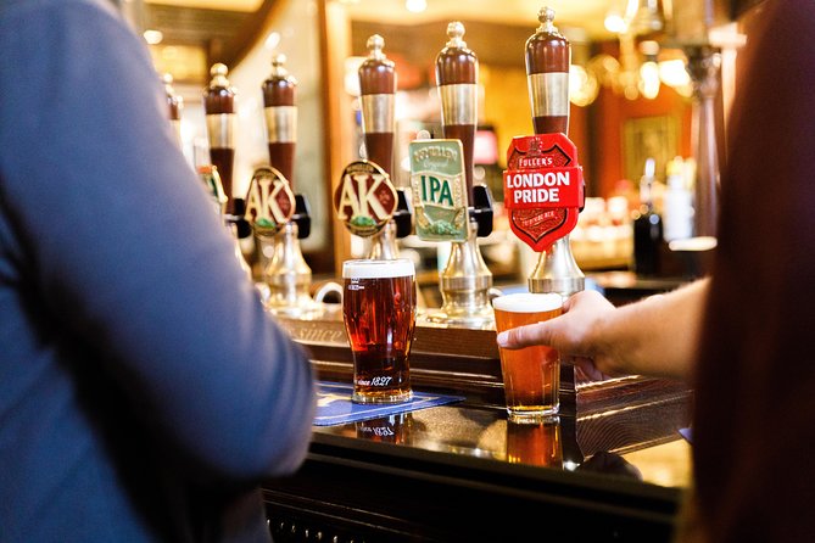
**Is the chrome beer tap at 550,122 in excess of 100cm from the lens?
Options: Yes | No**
Yes

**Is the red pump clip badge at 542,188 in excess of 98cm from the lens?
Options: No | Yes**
Yes

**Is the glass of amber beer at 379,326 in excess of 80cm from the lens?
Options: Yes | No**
Yes

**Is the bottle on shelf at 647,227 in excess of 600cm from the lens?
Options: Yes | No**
No

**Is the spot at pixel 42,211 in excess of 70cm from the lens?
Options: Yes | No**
Yes

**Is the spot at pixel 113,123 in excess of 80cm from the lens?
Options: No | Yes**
Yes

